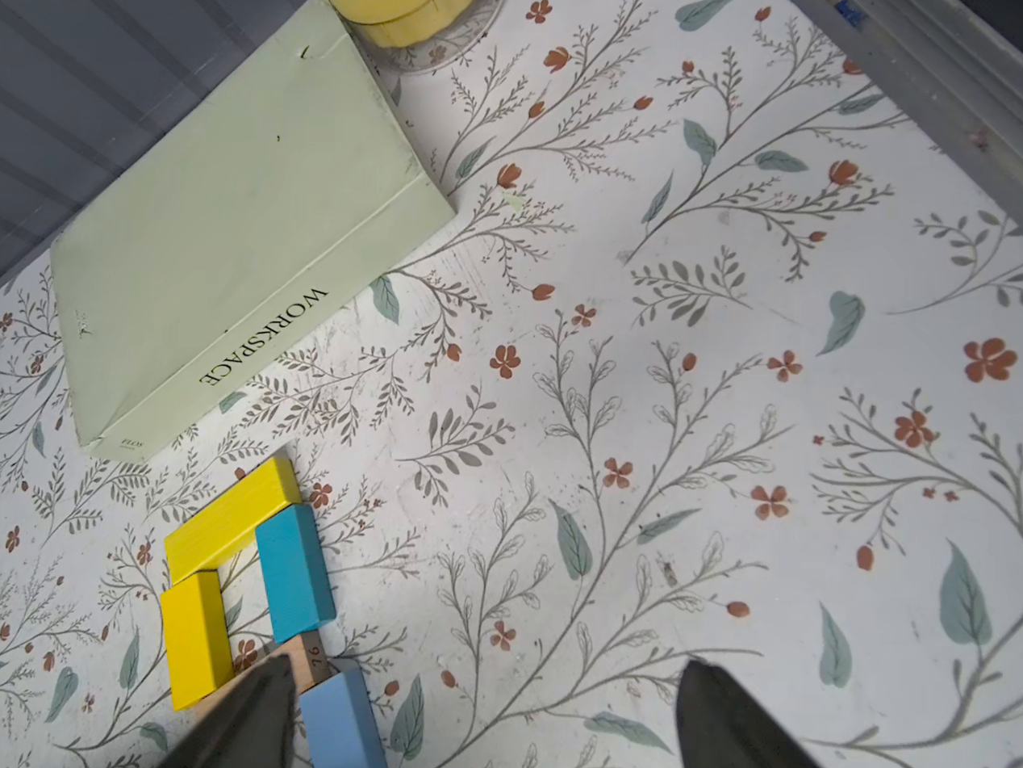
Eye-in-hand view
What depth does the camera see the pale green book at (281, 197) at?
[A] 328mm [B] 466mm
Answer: A
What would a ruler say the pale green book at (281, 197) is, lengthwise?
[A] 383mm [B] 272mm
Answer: B
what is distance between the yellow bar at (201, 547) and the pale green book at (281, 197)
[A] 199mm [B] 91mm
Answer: A
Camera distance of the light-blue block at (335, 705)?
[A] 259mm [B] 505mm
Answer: A
